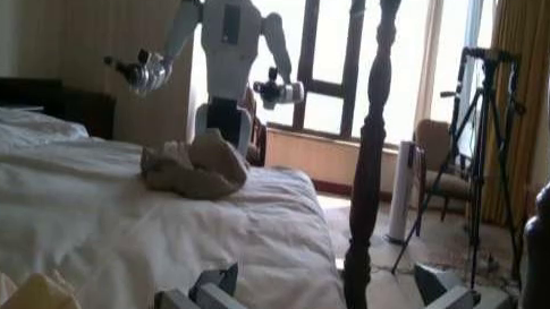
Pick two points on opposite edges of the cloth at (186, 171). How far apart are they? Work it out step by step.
Real span ~ 30.1 cm
Opposite edges: (146, 183), (240, 156)
Span in pixels = sqrt((240 - 146)**2 + (183 - 156)**2) = 98 px
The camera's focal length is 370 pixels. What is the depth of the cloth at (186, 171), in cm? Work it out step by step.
Distance from the camera = focal length * real span / span in pixels = 370 * 30.1 / 98 = 113.6 cm
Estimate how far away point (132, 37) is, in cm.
328.7
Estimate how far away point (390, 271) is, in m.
2.576
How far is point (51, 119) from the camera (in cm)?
152.2
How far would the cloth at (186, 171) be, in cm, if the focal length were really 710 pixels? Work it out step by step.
Distance from the camera = focal length * real span / span in pixels = 710 * 30.1 / 98 = 218.1 cm
